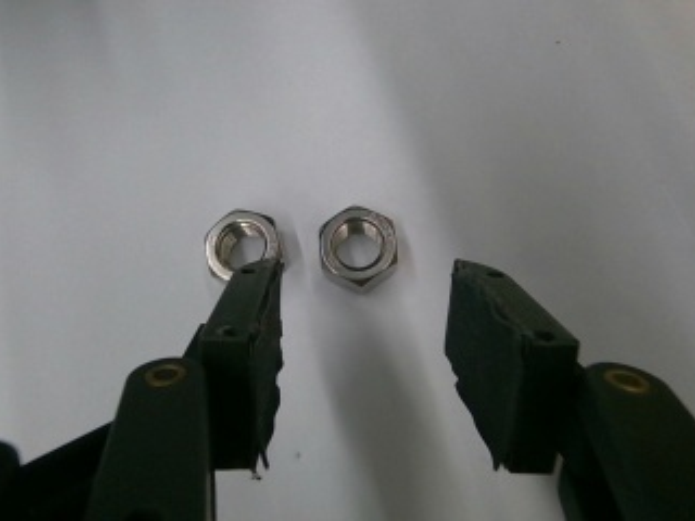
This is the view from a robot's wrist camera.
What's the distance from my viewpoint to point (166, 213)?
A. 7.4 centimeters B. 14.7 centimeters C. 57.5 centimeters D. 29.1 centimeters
B. 14.7 centimeters

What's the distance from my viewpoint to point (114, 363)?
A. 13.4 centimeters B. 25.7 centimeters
A. 13.4 centimeters

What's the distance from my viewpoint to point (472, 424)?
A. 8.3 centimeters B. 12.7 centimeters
B. 12.7 centimeters

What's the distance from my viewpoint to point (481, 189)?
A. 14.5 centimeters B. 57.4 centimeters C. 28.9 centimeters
A. 14.5 centimeters

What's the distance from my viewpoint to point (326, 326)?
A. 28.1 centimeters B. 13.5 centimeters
B. 13.5 centimeters

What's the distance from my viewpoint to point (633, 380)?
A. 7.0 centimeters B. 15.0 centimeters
A. 7.0 centimeters

